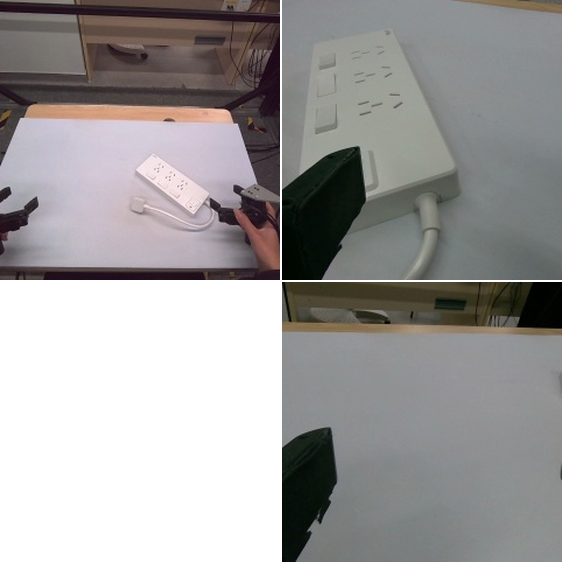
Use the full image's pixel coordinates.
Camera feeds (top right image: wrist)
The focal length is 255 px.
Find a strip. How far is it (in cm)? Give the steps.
Position in the image: (376, 110)
Endpoints: (302, 150), (427, 106)
Size in pixels = √((427 - 302)² + (150 - 106)²) = 133 px
Actual size ≈ 8.4 cm
Depth = focal length · actual size / size in pixels = 255 · 8.4 / 133 = 16.1 cm
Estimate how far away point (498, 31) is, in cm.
31.3
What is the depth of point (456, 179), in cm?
14.4
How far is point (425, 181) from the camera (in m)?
0.14
